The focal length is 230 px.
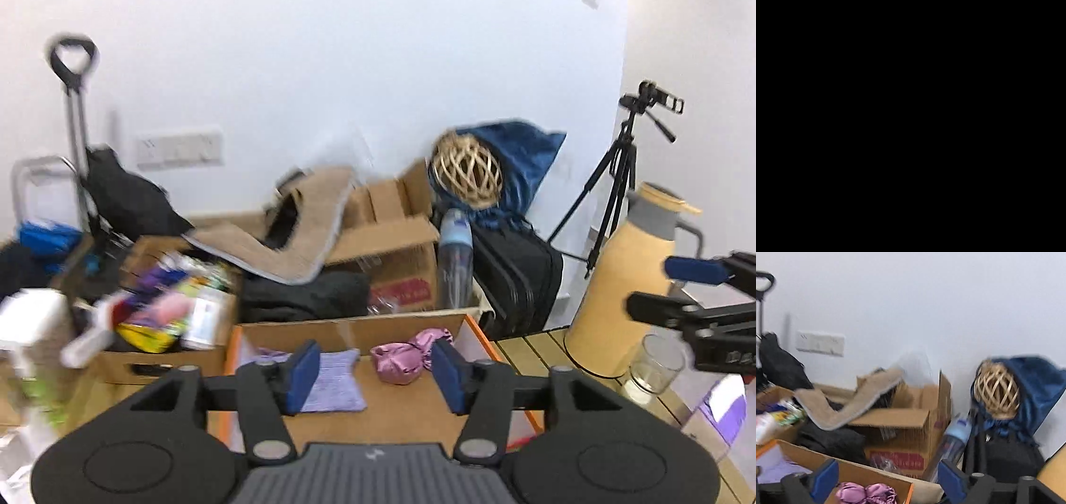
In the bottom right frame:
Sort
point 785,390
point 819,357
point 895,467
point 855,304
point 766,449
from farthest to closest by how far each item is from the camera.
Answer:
point 819,357, point 855,304, point 785,390, point 895,467, point 766,449

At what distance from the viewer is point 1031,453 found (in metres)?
0.636

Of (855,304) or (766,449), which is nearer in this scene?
(766,449)

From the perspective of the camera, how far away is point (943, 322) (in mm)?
891

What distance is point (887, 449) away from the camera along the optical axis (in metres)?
0.598

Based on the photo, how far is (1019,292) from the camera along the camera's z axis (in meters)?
0.814

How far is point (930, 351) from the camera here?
924 mm

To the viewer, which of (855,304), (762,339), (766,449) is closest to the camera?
(766,449)

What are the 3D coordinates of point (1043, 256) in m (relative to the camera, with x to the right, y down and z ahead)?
(0.569, -0.536, 0.756)

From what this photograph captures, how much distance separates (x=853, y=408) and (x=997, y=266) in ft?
2.525

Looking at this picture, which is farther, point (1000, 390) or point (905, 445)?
point (1000, 390)

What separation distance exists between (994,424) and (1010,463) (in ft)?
0.615

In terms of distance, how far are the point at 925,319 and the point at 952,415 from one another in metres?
0.412

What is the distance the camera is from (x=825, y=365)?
3.314 feet

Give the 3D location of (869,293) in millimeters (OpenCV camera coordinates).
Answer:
(-164, -359, 908)

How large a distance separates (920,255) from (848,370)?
0.592 metres

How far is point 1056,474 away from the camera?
265 mm

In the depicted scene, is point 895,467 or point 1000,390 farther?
point 1000,390

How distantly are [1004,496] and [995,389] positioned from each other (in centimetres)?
72.3

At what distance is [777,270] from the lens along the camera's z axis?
3.052 ft

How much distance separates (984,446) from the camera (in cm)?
55.0

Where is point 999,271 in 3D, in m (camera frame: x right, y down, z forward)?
(0.361, -0.439, 0.808)

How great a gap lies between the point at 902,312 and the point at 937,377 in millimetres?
295
